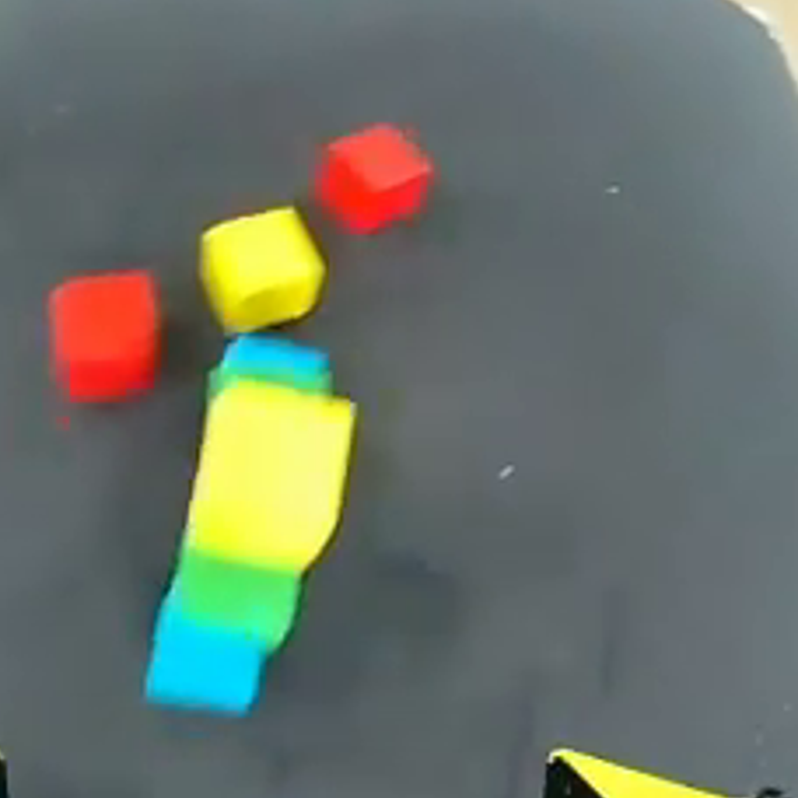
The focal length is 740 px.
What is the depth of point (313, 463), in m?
0.163
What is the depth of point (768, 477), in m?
0.293
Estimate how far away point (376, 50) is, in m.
0.327
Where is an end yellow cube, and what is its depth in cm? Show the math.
Location: (274, 442)
Edges: (256, 563), (286, 391)
Apparent size = sqrt((286 - 256)**2 + (563 - 391)**2) = 175 px
Actual size ~ 4.0 cm
Distance = focal length * actual size / apparent size = 740 * 4.0 / 175 = 16.9 cm
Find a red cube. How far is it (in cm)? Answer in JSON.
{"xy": [376, 176], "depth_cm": 26.5}
